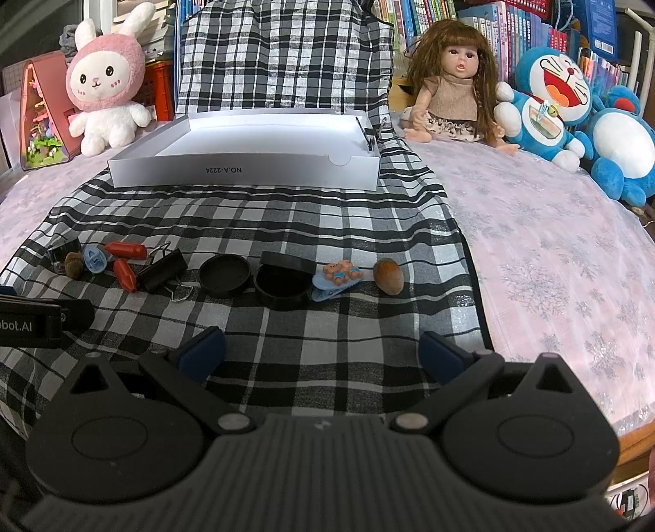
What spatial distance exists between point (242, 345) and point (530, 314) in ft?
0.606

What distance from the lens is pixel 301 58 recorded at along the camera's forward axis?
18.20 inches

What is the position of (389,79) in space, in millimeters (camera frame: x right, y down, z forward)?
(116, -322, 464)

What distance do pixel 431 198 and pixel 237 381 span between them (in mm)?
217

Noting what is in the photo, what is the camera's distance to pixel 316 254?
0.688 ft

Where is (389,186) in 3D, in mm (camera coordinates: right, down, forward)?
(66, -75, 297)

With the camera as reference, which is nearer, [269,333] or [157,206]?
[269,333]

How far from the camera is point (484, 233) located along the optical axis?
0.245 meters

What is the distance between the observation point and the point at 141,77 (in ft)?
1.356

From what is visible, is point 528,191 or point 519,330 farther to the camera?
point 528,191

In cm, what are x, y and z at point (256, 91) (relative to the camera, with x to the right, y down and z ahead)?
(-11.9, -30.1, 47.1)

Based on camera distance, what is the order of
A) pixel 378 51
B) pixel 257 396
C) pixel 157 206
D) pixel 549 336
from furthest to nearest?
pixel 378 51
pixel 157 206
pixel 549 336
pixel 257 396

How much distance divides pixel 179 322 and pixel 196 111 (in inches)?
18.56

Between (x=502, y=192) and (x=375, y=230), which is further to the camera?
(x=502, y=192)

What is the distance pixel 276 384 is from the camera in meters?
0.135

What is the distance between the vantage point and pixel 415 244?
220 millimetres

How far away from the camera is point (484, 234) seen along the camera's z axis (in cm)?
24.4

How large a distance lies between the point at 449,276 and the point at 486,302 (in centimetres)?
3.2

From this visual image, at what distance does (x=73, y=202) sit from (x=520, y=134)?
2.224 feet

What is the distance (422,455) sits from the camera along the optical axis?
0.045m

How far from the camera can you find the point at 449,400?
0.204 feet

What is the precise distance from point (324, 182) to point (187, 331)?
0.187 m

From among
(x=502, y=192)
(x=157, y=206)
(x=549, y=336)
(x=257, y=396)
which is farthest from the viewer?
(x=502, y=192)
